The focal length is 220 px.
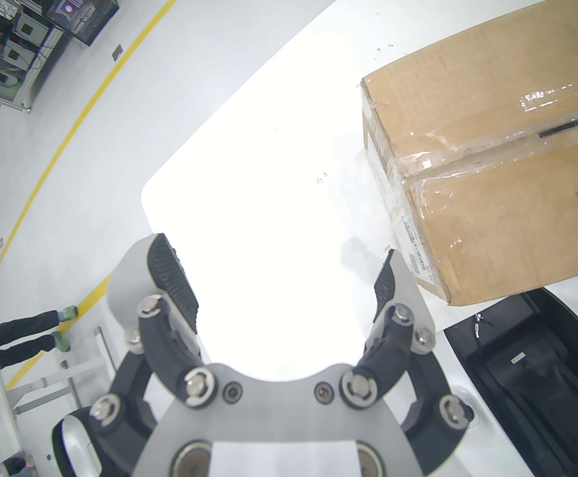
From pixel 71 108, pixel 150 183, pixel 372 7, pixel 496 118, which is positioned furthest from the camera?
pixel 71 108

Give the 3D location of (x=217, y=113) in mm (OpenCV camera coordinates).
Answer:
(-143, -285, 475)

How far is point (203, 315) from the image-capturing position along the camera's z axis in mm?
478

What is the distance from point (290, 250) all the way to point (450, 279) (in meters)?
0.265

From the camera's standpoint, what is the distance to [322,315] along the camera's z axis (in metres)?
0.388

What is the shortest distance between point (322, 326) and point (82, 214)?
213.6 centimetres

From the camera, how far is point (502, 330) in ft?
1.855

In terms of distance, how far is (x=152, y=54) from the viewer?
1.448 meters

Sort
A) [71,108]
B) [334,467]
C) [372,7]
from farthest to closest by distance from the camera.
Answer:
[71,108], [372,7], [334,467]

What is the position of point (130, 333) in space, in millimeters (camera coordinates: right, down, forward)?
(-61, 38, 84)

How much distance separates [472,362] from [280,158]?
30.62 inches

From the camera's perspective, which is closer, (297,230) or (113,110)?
(297,230)

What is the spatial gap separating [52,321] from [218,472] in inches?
95.30

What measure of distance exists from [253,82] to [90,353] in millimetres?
2190

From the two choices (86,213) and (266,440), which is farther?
(86,213)

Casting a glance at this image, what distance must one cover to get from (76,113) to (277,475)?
2770 millimetres

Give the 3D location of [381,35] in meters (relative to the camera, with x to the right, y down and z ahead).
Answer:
(0.179, -0.367, 0.359)

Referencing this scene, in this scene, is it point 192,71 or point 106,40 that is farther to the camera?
point 106,40

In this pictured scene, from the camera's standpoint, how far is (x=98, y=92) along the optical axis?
5.444ft

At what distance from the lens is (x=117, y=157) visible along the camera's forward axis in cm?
153.0

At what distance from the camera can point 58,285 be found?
1768 mm

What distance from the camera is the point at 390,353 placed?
0.071 meters

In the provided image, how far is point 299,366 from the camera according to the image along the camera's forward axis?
15.72 inches
